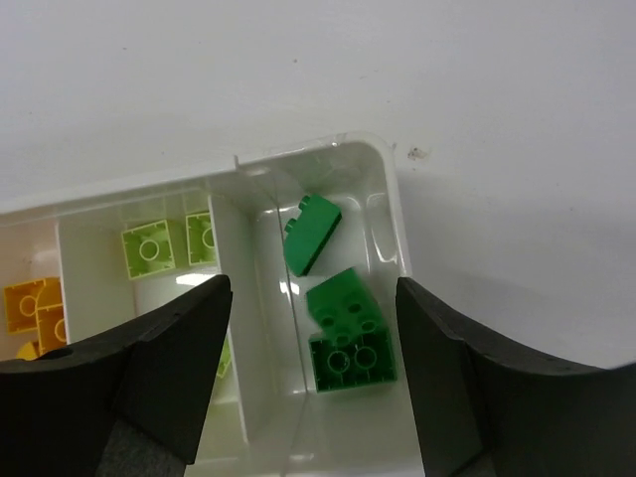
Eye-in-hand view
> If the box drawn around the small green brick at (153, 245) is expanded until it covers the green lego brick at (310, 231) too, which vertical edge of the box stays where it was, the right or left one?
Left
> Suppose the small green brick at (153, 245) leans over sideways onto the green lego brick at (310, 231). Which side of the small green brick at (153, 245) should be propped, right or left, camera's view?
Right
